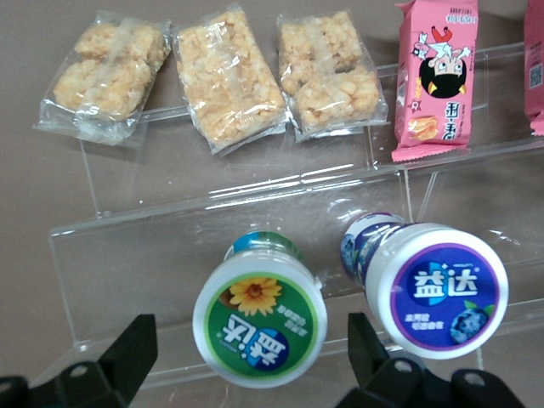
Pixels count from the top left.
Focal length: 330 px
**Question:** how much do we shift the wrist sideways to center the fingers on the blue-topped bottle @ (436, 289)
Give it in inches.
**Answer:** 2.9 in right.

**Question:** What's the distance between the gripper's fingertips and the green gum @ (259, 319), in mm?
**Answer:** 26 mm.

